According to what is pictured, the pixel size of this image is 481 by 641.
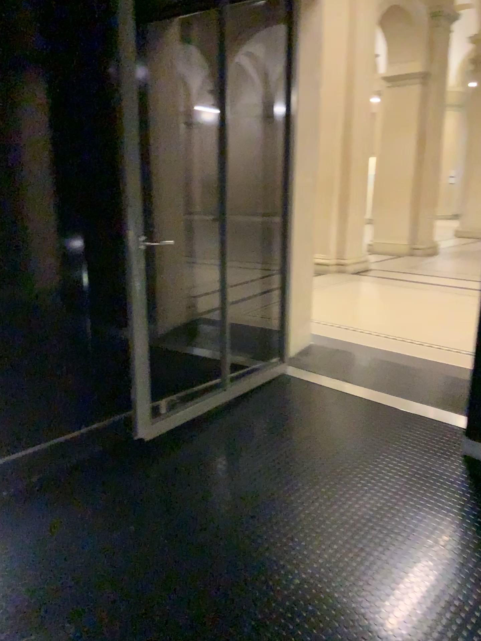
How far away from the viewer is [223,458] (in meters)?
2.74

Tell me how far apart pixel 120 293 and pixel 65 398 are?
1.99 ft

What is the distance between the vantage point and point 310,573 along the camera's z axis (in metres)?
1.97

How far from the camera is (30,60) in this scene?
229 cm

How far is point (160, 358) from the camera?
3.09 meters

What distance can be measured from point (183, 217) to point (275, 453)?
142 centimetres

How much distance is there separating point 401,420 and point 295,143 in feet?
6.91

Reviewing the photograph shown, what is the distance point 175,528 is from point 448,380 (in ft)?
7.16

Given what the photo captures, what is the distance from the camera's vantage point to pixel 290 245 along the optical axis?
160 inches

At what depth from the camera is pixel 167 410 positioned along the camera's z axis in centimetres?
300

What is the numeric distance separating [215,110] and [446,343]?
2780 mm

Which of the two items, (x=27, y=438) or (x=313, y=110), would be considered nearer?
(x=27, y=438)

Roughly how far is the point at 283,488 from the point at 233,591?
0.65 metres

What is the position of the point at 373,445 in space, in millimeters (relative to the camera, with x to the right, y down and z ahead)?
(704, 696, 2805)

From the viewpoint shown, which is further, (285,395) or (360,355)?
(360,355)

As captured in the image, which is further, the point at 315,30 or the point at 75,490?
the point at 315,30

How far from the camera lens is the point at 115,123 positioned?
263 centimetres

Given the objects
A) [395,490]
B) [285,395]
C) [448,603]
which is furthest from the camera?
[285,395]

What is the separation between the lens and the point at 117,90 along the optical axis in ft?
8.54

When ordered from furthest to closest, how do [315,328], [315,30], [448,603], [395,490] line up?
[315,328], [315,30], [395,490], [448,603]

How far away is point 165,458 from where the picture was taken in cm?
275

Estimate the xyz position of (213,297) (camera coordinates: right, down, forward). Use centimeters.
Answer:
(-16, -9, 318)

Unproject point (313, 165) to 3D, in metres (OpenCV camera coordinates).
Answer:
(0.56, -1.14, 4.09)
